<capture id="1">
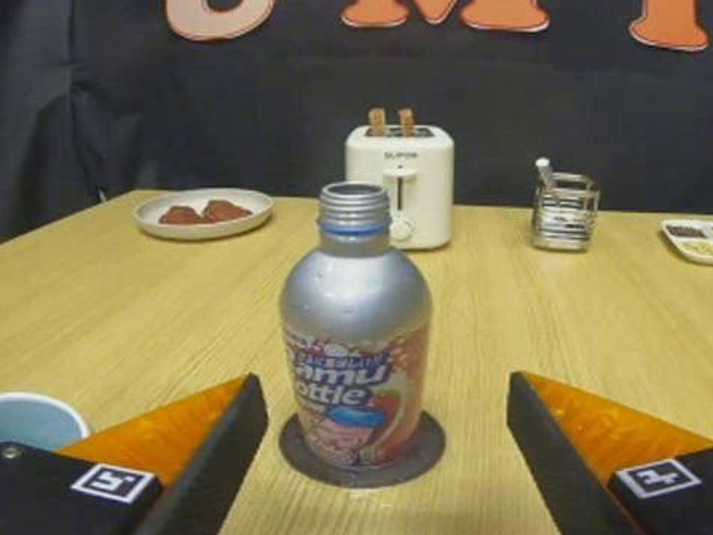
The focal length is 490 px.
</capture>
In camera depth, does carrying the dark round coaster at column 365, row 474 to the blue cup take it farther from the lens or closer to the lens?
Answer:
closer
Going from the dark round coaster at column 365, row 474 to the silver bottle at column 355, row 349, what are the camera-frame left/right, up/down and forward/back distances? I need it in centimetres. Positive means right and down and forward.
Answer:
(+0, -10, -5)
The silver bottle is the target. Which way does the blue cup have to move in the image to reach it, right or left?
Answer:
right
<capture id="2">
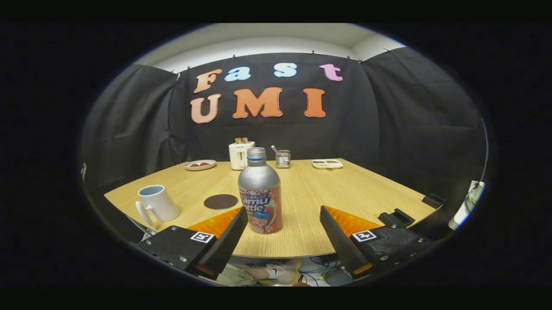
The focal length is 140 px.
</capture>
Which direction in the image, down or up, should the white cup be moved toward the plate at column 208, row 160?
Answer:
up
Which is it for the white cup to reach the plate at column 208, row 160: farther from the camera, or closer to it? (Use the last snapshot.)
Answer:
farther
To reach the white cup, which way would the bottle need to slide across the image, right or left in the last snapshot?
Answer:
left
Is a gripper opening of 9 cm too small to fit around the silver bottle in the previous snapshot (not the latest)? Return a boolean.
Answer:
false
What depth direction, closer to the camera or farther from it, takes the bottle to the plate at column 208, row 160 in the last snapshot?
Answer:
farther
